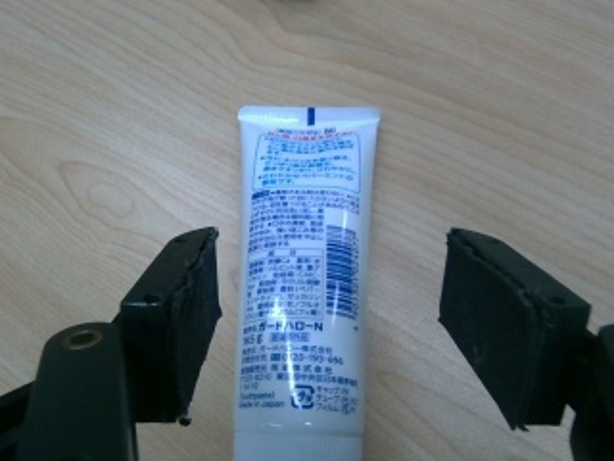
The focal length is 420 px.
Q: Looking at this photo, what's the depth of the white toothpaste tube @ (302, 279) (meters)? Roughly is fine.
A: 0.13 meters
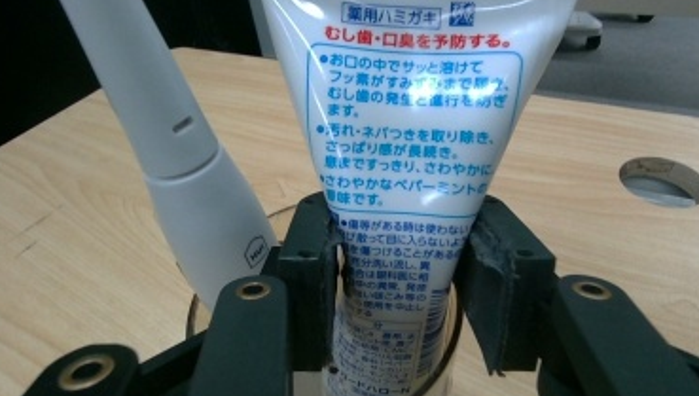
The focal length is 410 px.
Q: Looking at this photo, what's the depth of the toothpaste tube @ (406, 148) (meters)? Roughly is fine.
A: 0.08 meters
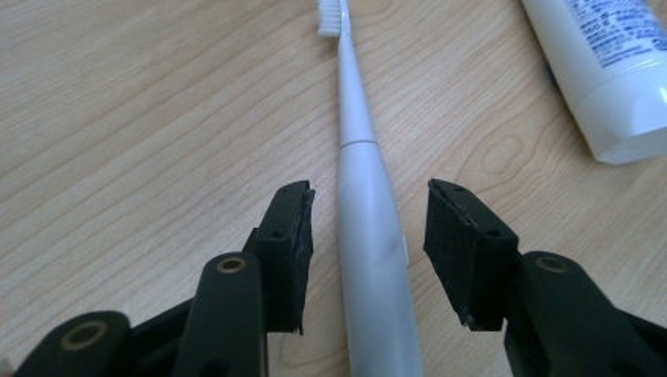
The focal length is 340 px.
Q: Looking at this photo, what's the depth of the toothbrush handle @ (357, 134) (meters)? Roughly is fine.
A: 0.14 meters
